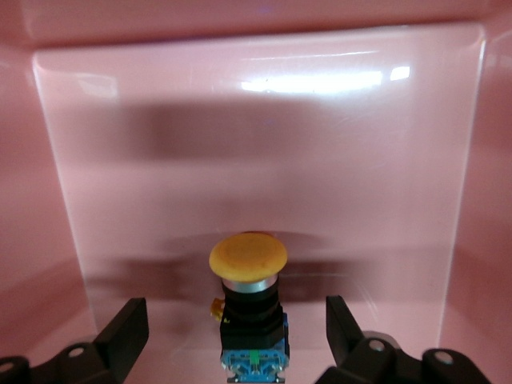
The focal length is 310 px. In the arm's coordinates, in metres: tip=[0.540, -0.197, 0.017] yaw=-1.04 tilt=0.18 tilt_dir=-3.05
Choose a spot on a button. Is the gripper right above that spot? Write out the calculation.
Button: pixel (248, 277)
Going straight down, the gripper lands at: (237, 305)
Offset right in the picture ≈ 0.007 m
Offset up in the picture ≈ 0.025 m
Picture right, in the arm's axes = (cos(yaw), sin(yaw)) = (cos(-1.04), sin(-1.04)) = (0.506, -0.862)
Picture up, in the arm's axes = (-sin(yaw), cos(yaw)) = (0.862, 0.506)
Move = offset right * picture right + offset up * picture up = 0.007 * (0.506, -0.862) + 0.025 * (0.862, 0.506) = (0.025, 0.007) m
Goal = tip + move = (0.540, -0.197) + (0.025, 0.007) = (0.565, -0.190) m
Length of the move = sqrt(0.025^2 + 0.007^2) = 0.026 m
Lined up (within 0.02 m)? 0.026 >= 0.02, so no
